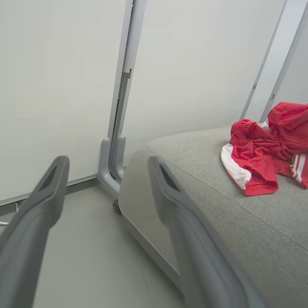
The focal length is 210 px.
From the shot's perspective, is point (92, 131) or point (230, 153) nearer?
point (230, 153)

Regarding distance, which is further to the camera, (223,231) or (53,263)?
(53,263)

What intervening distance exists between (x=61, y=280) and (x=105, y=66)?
0.63 metres

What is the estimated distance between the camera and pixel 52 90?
557 mm

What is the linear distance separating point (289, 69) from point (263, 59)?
158 mm

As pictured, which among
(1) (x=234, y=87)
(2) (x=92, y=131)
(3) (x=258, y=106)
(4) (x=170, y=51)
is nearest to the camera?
(2) (x=92, y=131)

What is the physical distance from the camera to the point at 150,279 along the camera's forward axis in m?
0.58

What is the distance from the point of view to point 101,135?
0.77m

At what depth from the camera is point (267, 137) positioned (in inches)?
19.59

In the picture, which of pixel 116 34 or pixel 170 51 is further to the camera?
pixel 170 51

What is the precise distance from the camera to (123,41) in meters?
0.66

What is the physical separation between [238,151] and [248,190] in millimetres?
127

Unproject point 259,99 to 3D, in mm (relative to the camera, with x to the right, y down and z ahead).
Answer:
(707, -374, 1547)

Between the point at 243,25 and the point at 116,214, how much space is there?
1087 millimetres

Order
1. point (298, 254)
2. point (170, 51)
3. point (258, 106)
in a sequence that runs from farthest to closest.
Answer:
point (258, 106) > point (170, 51) > point (298, 254)

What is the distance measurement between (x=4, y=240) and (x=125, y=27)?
2.388 feet

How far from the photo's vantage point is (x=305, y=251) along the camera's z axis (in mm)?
343

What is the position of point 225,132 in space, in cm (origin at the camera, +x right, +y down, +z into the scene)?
(22.9, -7.4, 73.6)

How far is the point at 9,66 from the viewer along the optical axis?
17.66 inches

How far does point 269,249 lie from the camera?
0.36m

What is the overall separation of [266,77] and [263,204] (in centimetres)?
132.8

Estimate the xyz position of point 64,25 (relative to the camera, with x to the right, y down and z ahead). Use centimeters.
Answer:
(-23.4, -34.0, 50.4)

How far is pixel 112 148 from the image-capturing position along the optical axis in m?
0.85
